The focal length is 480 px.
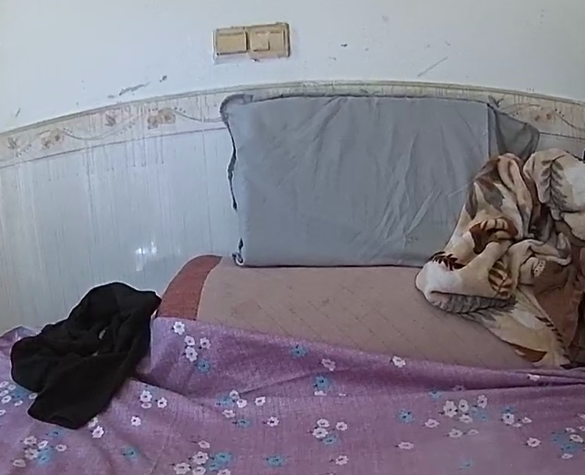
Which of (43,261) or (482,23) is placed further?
(43,261)

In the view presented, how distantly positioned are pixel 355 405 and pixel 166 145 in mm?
750

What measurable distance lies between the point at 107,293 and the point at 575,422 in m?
0.947

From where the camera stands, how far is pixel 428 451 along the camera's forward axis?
0.621 meters

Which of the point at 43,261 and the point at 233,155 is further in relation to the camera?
the point at 43,261

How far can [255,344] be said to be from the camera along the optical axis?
2.703ft

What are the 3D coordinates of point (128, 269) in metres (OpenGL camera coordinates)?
(-0.412, -0.071, -1.175)

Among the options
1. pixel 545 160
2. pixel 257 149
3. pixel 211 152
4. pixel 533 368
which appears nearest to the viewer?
pixel 533 368

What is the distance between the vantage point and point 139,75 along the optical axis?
1.120 metres

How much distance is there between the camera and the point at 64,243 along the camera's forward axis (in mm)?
1180

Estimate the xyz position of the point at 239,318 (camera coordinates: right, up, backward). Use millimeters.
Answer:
(-96, -146, -857)

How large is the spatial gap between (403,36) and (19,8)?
3.363ft

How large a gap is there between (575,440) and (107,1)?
1392 mm

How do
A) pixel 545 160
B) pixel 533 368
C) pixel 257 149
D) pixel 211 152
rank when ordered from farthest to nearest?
pixel 211 152
pixel 257 149
pixel 545 160
pixel 533 368

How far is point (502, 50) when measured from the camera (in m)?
1.053

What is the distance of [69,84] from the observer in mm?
1133

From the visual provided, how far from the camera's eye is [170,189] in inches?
45.04

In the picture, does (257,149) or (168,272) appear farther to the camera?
(168,272)

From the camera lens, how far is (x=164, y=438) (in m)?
0.668

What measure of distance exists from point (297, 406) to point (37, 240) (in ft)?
2.869

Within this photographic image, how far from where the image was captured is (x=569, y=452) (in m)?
0.578

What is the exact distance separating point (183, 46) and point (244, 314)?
687mm

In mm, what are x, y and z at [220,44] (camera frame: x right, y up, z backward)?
(-161, 476, -1099)
